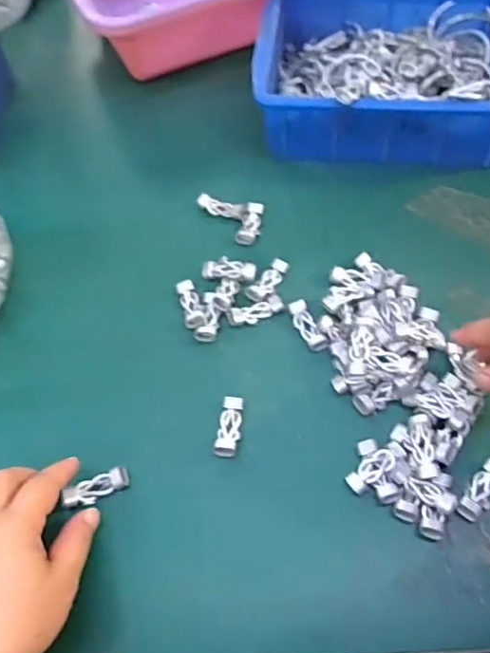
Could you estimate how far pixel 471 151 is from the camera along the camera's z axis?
0.49 meters

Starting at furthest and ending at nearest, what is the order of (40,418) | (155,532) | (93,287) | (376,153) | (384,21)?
1. (384,21)
2. (376,153)
3. (93,287)
4. (40,418)
5. (155,532)

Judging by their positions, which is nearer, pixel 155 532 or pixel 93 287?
pixel 155 532

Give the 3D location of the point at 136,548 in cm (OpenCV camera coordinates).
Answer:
(-7.2, 14.8, 36.2)

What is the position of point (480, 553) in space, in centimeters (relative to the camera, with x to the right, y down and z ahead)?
(15.1, 14.6, 34.1)

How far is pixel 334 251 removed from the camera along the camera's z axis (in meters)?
0.48

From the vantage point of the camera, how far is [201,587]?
346 mm

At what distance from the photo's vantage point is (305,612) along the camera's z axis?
0.33m

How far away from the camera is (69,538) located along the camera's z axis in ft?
1.09

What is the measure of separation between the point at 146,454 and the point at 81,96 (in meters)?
0.42

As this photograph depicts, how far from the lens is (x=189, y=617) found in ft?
1.10

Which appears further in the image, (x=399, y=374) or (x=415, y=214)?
(x=415, y=214)

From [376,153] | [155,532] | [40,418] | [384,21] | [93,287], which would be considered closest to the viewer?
[155,532]

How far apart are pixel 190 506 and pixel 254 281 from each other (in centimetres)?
18.4

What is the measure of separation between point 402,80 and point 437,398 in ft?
0.90

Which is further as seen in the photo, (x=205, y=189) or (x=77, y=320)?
(x=205, y=189)

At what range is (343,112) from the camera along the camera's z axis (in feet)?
1.56

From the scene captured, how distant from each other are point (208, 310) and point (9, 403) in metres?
0.17

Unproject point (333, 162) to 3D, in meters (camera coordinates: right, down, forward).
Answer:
(0.084, -0.155, 0.520)

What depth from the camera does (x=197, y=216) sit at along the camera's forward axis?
1.627 feet

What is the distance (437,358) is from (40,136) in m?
0.45

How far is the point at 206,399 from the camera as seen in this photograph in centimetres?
40.9

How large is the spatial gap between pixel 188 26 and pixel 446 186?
0.29 metres
